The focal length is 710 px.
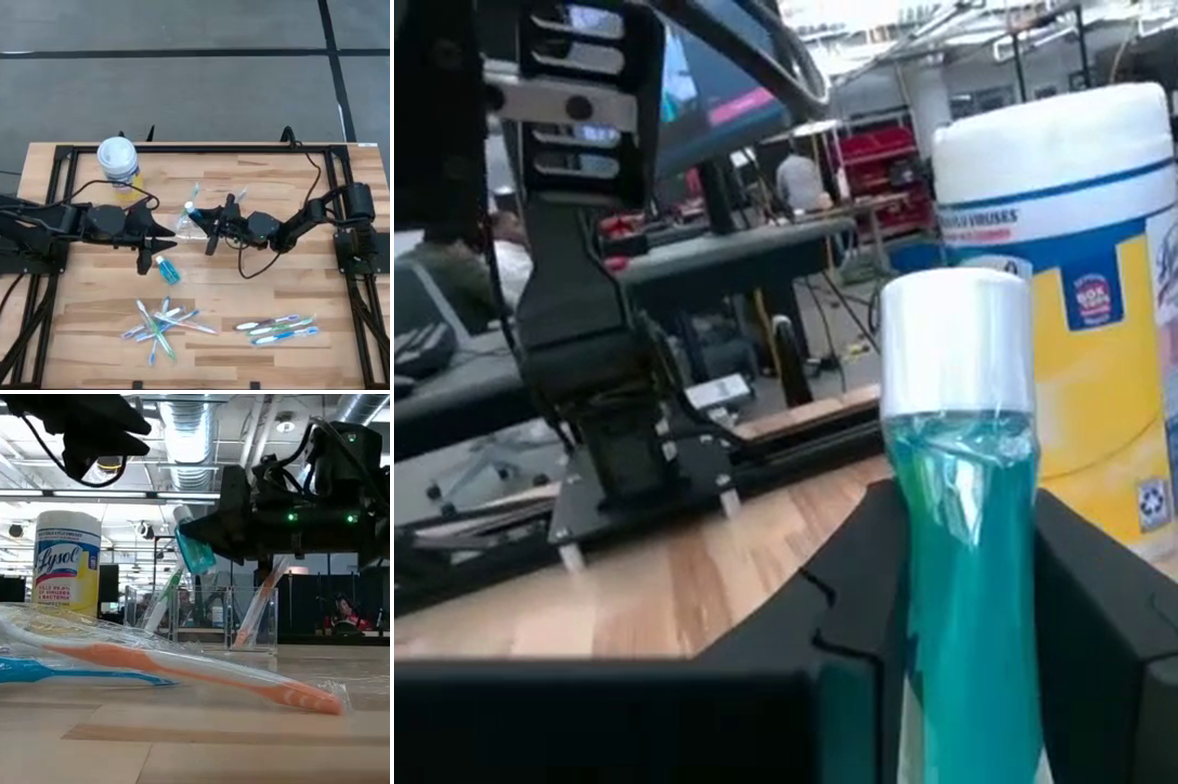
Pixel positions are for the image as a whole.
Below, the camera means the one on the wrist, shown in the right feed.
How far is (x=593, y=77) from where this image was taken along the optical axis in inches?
7.72

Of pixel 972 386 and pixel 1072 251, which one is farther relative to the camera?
pixel 1072 251

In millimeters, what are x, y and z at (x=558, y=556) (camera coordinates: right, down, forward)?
(-148, 109, 497)

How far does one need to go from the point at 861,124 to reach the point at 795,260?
4825mm

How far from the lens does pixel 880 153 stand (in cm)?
546.5

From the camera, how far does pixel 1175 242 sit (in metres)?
0.286

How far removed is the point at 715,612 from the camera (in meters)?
0.385

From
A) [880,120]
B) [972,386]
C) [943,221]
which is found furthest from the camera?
[880,120]

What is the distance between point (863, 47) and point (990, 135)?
525.2cm

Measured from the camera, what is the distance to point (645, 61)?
191mm

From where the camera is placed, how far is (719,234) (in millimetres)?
1393

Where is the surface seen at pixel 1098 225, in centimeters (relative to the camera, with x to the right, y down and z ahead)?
(12.6, -6.7, 26.9)

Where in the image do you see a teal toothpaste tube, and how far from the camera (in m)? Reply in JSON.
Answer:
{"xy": [963, 501], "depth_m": 0.087}

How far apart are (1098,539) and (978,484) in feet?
0.052

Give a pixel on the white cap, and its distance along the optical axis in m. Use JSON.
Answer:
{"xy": [956, 345], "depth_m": 0.092}

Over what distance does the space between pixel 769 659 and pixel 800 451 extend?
470mm

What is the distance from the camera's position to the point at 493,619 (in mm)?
449

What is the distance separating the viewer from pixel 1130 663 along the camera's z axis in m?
0.057

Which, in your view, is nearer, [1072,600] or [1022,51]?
[1072,600]
